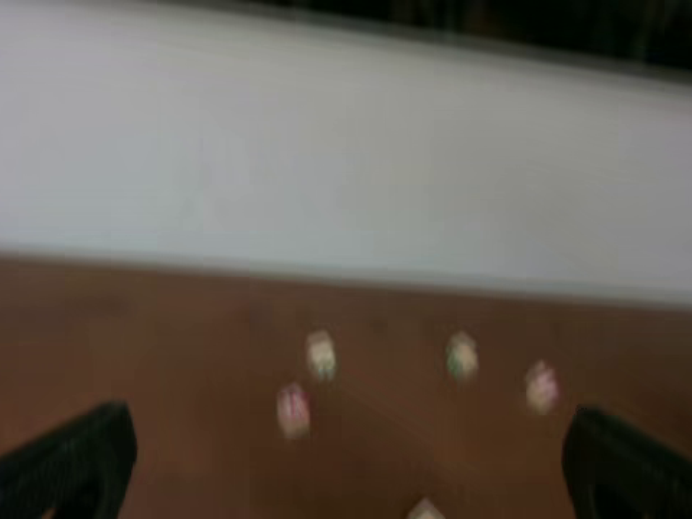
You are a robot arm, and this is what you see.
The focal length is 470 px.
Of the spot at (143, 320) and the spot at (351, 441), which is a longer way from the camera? the spot at (143, 320)
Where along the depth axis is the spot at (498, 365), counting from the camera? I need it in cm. 71.9 centimeters
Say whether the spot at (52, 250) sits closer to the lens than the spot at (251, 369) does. no
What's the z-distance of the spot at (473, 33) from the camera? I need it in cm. 68.5 centimeters
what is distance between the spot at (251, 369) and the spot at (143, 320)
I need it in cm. 18.1 centimeters
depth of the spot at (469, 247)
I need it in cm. 83.7 centimeters
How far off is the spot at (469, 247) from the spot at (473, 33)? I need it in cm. 34.6 centimeters
